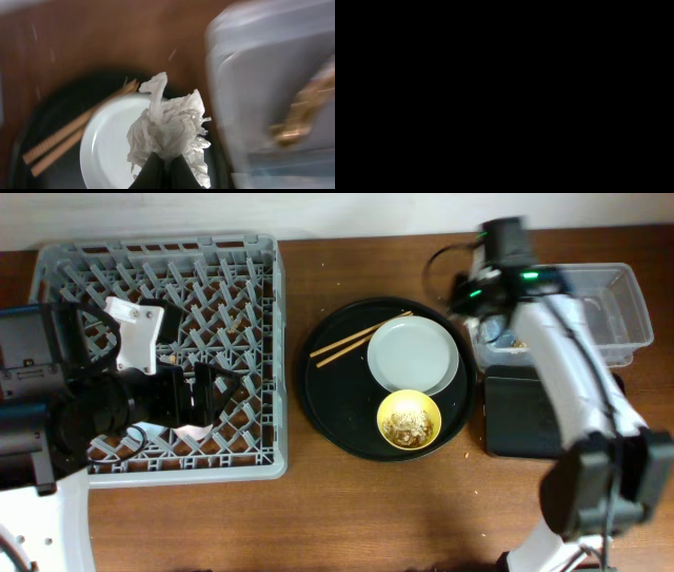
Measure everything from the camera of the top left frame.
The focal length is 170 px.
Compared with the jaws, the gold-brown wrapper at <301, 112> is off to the right.
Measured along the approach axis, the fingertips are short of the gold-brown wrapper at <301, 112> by 5.2in.
